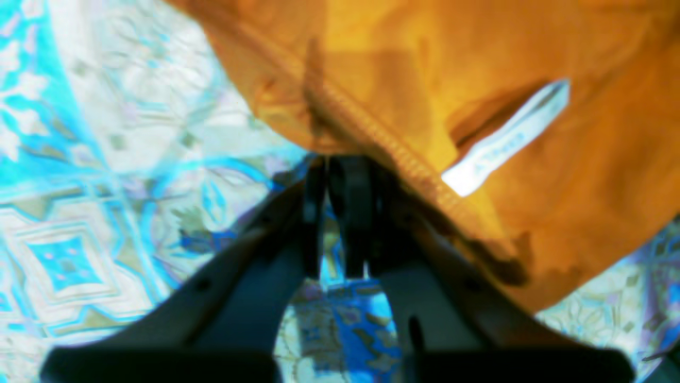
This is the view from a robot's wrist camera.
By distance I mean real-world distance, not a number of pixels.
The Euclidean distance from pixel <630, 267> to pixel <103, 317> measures 29.5 cm.
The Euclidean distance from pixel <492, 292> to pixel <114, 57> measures 16.6 cm.
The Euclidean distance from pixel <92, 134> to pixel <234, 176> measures 6.8 cm.
